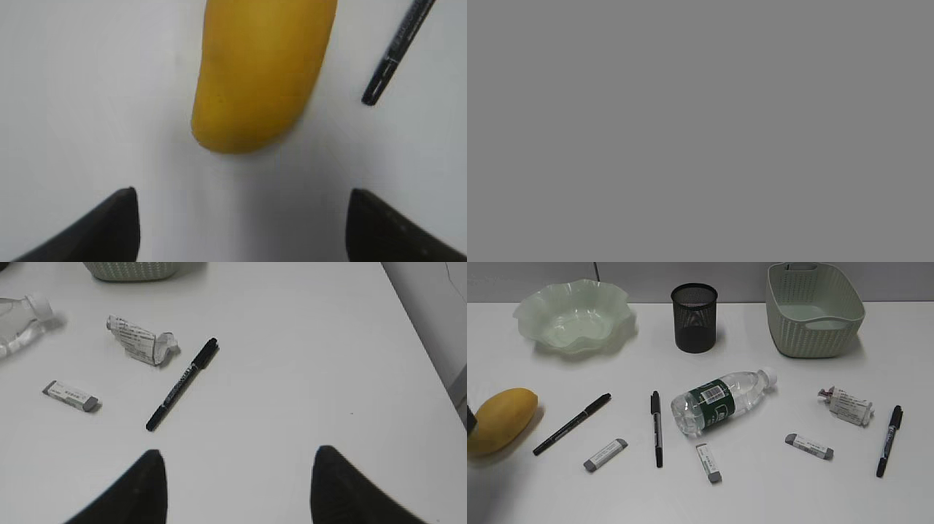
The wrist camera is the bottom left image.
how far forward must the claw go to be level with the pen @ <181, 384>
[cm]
Approximately 28.8 cm.
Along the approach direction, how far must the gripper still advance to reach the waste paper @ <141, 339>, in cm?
I'd say 31.4 cm.
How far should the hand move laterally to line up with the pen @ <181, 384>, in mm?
Just about 59 mm to the left.
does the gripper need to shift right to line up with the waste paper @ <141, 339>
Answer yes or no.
no
